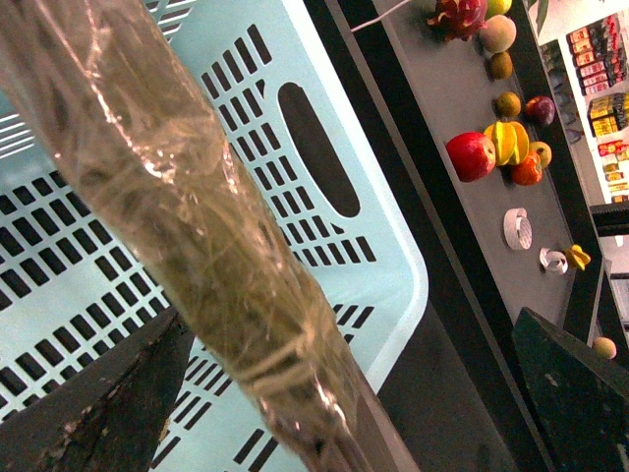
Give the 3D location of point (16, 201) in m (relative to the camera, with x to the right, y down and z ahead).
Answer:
(-0.222, -0.030, 0.289)

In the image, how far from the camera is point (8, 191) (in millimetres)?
287

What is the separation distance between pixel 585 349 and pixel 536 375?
0.013 metres

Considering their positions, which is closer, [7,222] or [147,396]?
[147,396]

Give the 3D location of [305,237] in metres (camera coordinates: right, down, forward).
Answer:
(-0.008, -0.003, 0.342)

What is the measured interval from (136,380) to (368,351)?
0.198m

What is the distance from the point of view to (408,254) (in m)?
0.288

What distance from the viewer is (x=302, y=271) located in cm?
7.0

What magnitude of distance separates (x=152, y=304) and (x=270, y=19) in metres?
0.246

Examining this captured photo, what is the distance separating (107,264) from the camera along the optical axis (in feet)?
1.065

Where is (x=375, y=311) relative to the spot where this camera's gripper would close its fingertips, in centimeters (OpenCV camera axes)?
(3.4, 3.3, 18.4)

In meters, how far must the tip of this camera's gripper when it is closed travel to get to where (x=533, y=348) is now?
0.043

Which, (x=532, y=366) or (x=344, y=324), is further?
(x=344, y=324)

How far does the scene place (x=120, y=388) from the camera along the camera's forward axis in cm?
6.7

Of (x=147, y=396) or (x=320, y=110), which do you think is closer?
(x=147, y=396)

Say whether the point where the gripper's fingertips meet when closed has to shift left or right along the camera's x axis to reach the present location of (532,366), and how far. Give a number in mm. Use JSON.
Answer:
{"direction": "right", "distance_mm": 41}

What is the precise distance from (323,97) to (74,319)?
0.824ft

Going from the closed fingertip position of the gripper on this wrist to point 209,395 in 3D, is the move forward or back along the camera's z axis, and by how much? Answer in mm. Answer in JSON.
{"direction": "forward", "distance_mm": 175}

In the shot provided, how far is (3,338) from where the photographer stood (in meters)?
0.271

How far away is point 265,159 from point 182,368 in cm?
24.5

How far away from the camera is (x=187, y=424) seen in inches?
10.31

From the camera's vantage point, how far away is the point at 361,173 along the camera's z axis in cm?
27.1

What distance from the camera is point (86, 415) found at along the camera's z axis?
61mm

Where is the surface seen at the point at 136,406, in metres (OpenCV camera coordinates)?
(-0.033, 0.031, 0.073)

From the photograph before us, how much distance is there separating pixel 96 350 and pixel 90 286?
0.051 m
